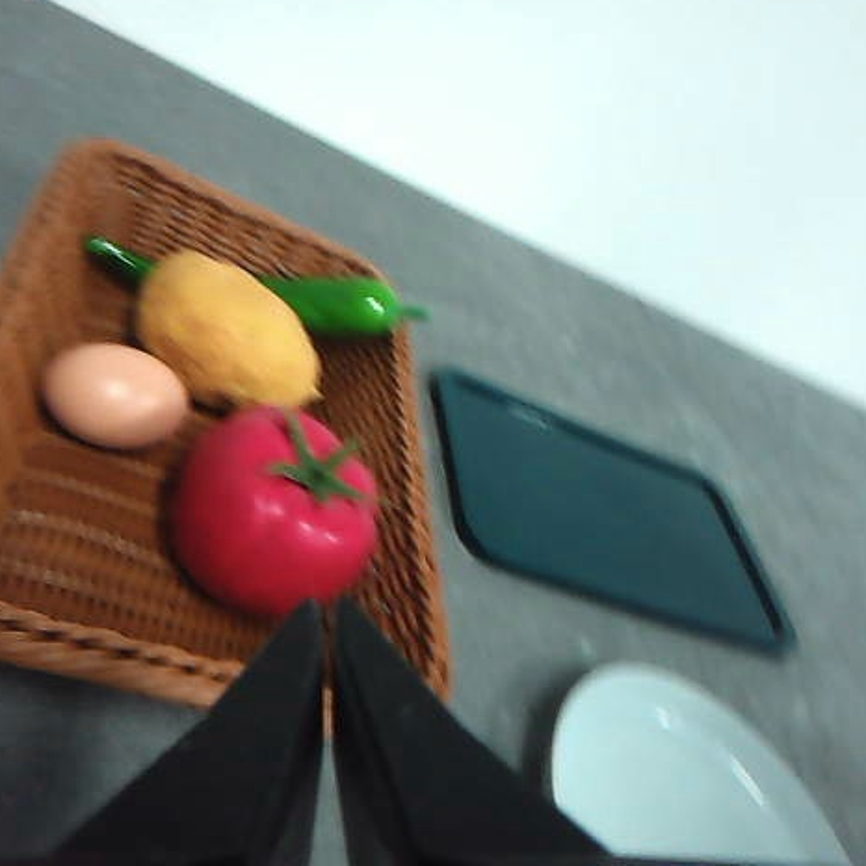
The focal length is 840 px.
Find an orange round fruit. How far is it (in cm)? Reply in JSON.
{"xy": [225, 328], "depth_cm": 37.3}
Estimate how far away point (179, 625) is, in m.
0.325
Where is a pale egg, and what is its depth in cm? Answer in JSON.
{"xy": [114, 394], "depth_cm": 33.7}
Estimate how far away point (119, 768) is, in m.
0.287
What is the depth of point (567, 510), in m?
0.530
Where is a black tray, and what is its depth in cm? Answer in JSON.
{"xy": [603, 513], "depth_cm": 55.1}
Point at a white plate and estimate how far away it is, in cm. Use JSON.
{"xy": [686, 774], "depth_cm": 42.2}
